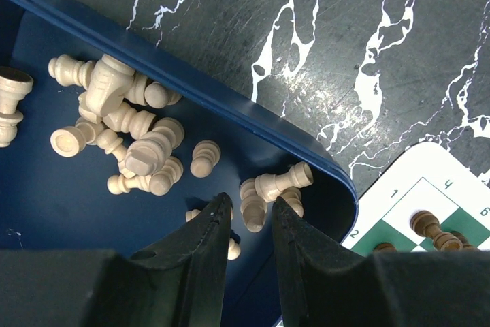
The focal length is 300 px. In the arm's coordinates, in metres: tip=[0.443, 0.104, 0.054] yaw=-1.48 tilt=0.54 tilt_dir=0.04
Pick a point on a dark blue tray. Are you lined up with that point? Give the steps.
Dark blue tray: at (42, 199)
Where the gripper would land: (249, 183)
Offset right in the image ≈ -0.129 m
Offset up in the image ≈ -0.013 m
Image right, in the arm's axes = (cos(yaw), sin(yaw)) = (cos(-1.48), sin(-1.48)) = (0.091, -0.996)
Image up, in the arm's axes = (-sin(yaw), cos(yaw)) = (0.996, 0.091)
Move = offset right * image right + offset up * image up = -0.129 * (0.091, -0.996) + (-0.013) * (0.996, 0.091) = (-0.025, 0.127) m
New position = tip + move = (0.443, 0.104) + (-0.025, 0.127) = (0.418, 0.231) m
Length of the move = sqrt((-0.025)^2 + 0.127^2) = 0.129 m
Lined up (within 0.02 m)? 0.129 >= 0.02, so no
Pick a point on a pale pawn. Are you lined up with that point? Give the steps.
Pale pawn: at (12, 82)
Where the gripper would land: (249, 183)
Offset right in the image ≈ -0.115 m
Offset up in the image ≈ 0.058 m
Image right, in the arm's axes = (cos(yaw), sin(yaw)) = (cos(-1.48), sin(-1.48)) = (0.091, -0.996)
Image up, in the arm's axes = (-sin(yaw), cos(yaw)) = (0.996, 0.091)
Move = offset right * image right + offset up * image up = -0.115 * (0.091, -0.996) + 0.058 * (0.996, 0.091) = (0.047, 0.120) m
New position = tip + move = (0.443, 0.104) + (0.047, 0.120) = (0.490, 0.224) m
Length of the move = sqrt(0.047^2 + 0.120^2) = 0.129 m
Lined up (within 0.02 m)? 0.129 >= 0.02, so no
